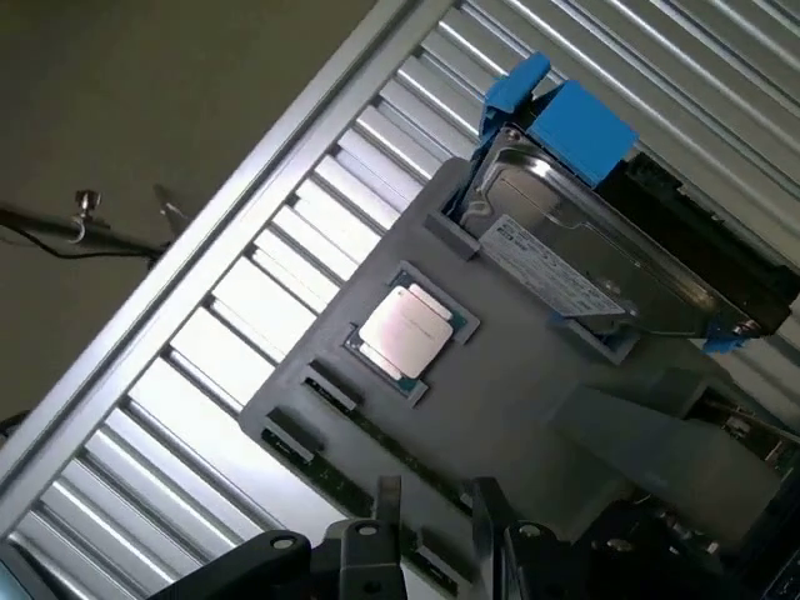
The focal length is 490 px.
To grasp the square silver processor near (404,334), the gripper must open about 4.3 centimetres.
